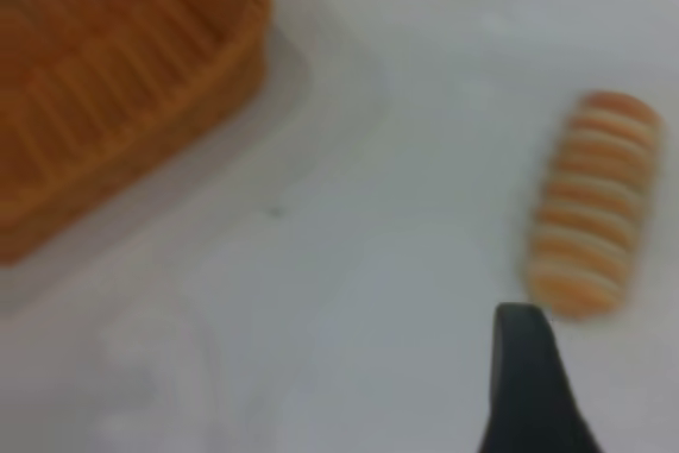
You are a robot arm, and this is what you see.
For the long bread, the width is 0.062 metres.
From one end to the other, the long bread is roughly 0.139 metres.
Looking through the camera, the long bread is about 0.406 metres away.
